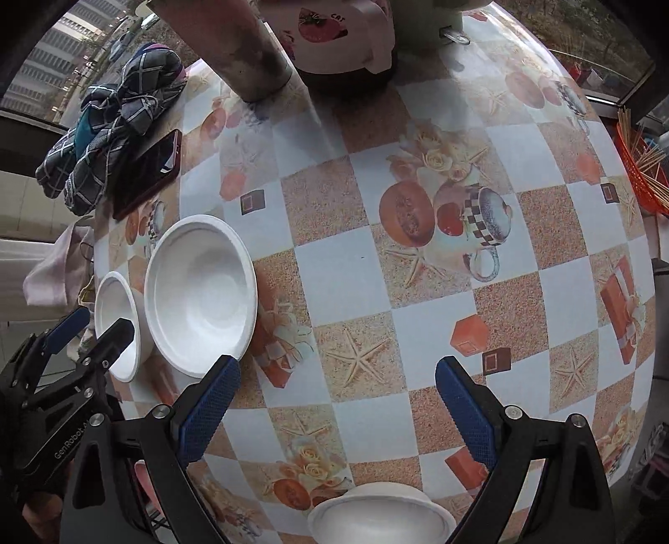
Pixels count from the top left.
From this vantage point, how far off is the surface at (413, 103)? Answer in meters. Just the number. 0.174
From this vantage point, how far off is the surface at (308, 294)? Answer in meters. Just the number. 0.193
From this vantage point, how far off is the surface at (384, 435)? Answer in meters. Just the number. 0.177
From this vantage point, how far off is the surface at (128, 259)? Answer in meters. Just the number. 0.254
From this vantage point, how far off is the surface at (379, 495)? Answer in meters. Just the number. 0.131
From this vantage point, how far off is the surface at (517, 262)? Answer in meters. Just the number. 0.155
